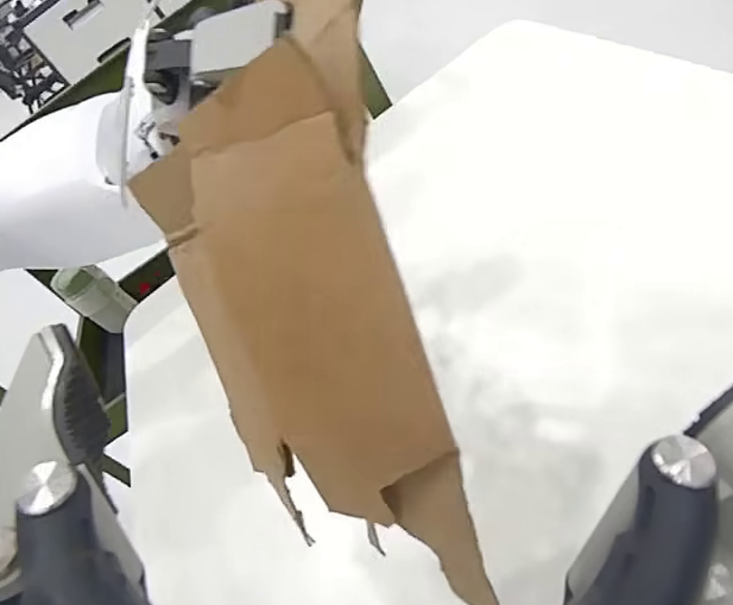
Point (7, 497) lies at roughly 88 mm from the camera.
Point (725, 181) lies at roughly 370 mm from the camera.
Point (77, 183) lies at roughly 364 mm from the camera.
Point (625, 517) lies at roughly 75 mm from the camera.
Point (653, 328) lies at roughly 336 mm from the camera.
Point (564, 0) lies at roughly 2082 mm from the camera.
